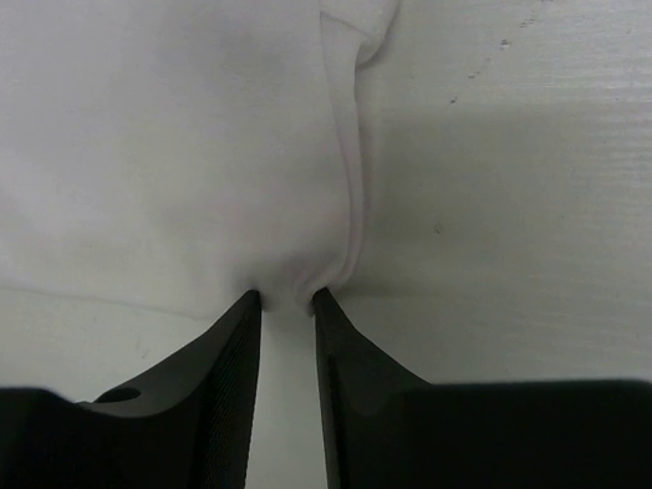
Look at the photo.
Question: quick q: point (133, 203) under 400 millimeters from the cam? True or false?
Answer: True

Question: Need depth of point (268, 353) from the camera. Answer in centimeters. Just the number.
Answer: 16.7

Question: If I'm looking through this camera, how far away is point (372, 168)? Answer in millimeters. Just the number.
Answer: 133

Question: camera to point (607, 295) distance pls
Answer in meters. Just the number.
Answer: 0.120

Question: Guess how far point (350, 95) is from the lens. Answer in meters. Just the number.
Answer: 0.129

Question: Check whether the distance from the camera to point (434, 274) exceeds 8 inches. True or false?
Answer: False

